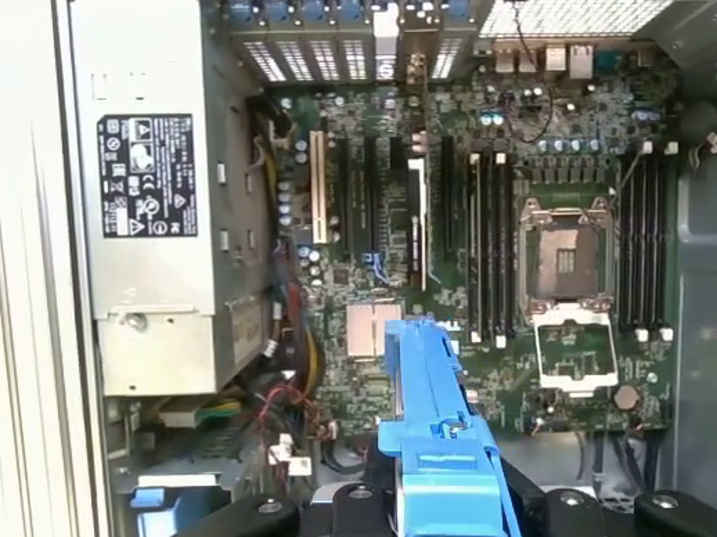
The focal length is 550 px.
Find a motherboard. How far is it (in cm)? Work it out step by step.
Pixel: (496, 204)
Endpoints: (297, 249), (668, 240)
Apparent span = √((668 − 297)² + (249 − 240)²) = 371 px
True span ≈ 30.2 cm
Distance from the camera = focal length × true span ÷ apparent span = 550 × 30.2 ÷ 371 = 44.8 cm
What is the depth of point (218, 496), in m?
0.324
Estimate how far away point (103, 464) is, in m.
0.304
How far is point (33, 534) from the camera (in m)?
0.490
